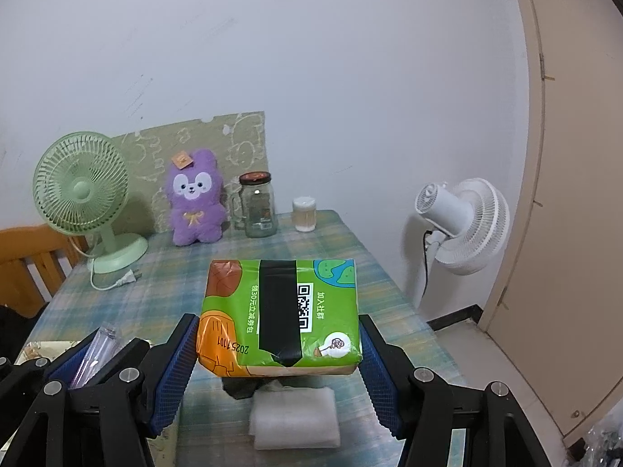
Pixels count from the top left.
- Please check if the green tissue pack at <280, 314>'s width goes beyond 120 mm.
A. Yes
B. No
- B. No
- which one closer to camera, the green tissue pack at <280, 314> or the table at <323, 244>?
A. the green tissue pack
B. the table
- A. the green tissue pack
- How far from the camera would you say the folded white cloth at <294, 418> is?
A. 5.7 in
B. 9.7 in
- B. 9.7 in
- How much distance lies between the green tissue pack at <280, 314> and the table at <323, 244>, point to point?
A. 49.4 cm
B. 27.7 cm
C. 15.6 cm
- A. 49.4 cm
